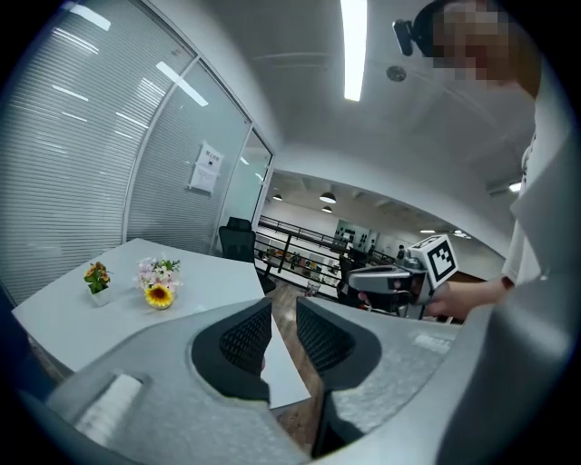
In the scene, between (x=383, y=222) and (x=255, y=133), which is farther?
(x=383, y=222)

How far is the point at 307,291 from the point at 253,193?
6.735 ft

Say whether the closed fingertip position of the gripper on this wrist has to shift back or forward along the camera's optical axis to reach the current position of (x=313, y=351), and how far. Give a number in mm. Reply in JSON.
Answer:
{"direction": "back", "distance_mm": 33}

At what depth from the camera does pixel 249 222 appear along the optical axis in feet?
6.194

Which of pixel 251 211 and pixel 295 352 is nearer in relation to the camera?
pixel 295 352

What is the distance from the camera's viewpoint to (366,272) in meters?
0.217

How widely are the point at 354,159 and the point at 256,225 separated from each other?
2350 millimetres

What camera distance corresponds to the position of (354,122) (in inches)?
90.50

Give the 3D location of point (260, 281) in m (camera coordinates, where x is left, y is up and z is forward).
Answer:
(0.295, -0.554, 1.457)

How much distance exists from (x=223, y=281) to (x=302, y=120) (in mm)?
3422

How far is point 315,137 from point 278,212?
7.940 feet

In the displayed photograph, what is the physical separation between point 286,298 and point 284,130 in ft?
10.704

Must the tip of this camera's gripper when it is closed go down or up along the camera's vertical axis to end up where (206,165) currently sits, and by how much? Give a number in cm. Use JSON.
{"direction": "up", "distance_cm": 74.6}

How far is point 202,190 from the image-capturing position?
1324 millimetres

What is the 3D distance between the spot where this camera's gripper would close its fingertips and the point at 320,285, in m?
2.500

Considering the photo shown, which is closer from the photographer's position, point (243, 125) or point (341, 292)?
point (243, 125)

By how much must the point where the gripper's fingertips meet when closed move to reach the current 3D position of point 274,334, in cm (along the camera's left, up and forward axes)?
(6.1, -36.9, 37.1)

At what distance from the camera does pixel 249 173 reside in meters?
2.103

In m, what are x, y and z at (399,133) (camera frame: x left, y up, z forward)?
(-2.365, 2.054, 2.036)

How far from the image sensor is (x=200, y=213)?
1390mm

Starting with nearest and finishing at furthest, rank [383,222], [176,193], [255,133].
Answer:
[176,193] → [255,133] → [383,222]

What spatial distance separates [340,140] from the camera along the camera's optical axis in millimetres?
2396

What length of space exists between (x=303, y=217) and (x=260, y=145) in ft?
8.154

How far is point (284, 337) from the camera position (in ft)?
4.156

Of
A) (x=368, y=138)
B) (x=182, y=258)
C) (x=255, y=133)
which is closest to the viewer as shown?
(x=182, y=258)

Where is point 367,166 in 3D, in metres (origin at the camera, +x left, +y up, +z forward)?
(-1.529, 1.244, 2.276)

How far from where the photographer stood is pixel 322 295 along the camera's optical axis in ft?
7.689
